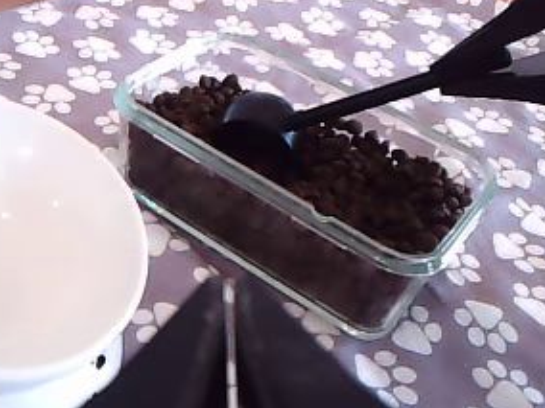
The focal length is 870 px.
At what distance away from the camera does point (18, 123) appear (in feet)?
1.202

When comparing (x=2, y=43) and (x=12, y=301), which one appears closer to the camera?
(x=12, y=301)

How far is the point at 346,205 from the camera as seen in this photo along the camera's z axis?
1.443 feet

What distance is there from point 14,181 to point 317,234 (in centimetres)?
13.8

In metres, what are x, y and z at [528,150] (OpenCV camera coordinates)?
(0.173, -0.037, 0.607)

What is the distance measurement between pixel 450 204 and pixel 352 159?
0.185 feet

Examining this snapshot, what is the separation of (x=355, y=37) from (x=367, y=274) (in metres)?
0.325

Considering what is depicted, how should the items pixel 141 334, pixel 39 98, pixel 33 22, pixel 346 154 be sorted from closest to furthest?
pixel 141 334 → pixel 346 154 → pixel 39 98 → pixel 33 22

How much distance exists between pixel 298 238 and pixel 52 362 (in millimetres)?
144

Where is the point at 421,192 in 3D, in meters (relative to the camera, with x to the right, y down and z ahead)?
(0.076, -0.006, 0.458)

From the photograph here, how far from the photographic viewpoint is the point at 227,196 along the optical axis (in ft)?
1.380

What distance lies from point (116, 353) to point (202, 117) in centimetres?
15.2

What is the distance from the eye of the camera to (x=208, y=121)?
1.554ft

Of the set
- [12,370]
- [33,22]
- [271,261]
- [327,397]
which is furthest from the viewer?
[33,22]

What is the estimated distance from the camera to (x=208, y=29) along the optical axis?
0.636m

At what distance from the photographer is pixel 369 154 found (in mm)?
481

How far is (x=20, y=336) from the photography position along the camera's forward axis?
0.329 m

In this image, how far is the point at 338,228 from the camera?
39.3 cm

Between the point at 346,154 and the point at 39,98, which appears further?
the point at 39,98

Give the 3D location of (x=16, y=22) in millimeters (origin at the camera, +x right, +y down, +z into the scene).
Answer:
(-176, -125, 578)

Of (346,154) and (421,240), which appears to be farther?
(346,154)

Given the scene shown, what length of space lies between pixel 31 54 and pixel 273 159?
0.199 meters

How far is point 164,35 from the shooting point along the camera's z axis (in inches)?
24.14
